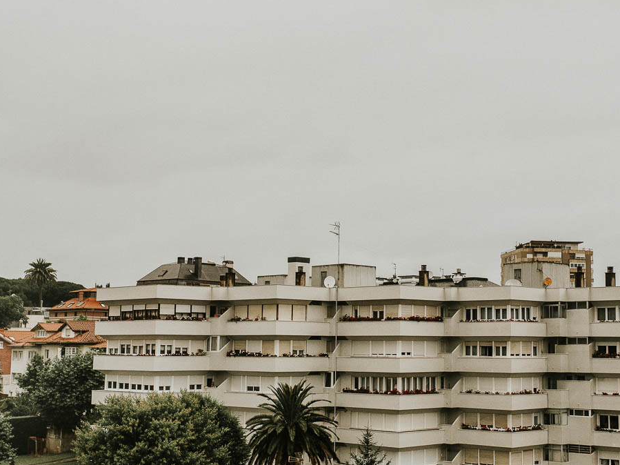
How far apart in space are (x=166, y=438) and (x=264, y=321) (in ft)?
56.1

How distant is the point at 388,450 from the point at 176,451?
19.4m

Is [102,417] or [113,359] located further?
[113,359]

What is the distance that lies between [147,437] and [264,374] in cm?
1659

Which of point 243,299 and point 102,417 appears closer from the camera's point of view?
point 102,417

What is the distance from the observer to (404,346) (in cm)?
6960

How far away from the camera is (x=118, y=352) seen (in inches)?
3065

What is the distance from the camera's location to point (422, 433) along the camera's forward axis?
68249 mm

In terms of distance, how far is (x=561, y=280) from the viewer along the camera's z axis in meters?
75.3

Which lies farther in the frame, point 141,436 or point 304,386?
point 304,386

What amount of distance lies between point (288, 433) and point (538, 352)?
2507cm

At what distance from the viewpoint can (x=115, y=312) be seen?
8208 cm

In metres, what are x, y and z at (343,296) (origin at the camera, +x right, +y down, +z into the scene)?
(3.06, 5.71, 73.35)

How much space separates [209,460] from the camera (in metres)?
59.5

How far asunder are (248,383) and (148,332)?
32.0 feet

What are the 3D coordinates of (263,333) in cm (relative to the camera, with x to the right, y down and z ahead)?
(-385, 867, 7158)

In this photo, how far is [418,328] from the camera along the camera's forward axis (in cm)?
6964

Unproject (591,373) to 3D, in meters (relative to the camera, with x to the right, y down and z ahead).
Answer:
(23.94, 12.13, 68.22)

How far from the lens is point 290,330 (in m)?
71.7

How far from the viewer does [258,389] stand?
239ft

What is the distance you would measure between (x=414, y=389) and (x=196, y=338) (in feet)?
66.1
